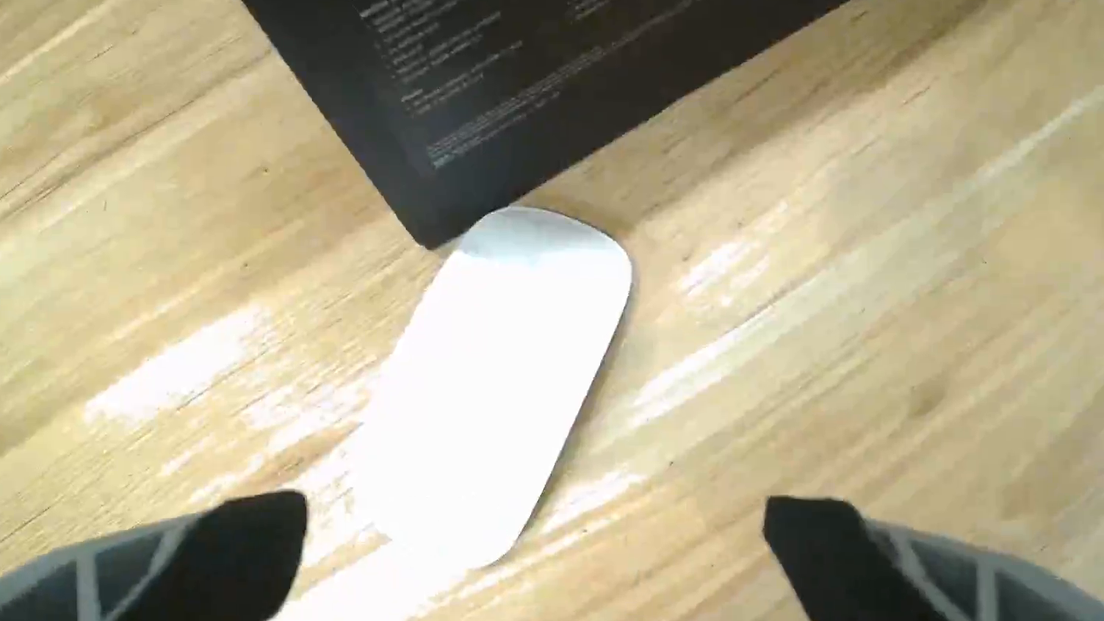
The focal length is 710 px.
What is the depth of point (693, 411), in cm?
21.6
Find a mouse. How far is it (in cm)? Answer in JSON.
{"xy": [494, 386], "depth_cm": 20.7}
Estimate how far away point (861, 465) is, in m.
0.205
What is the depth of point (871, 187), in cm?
23.0
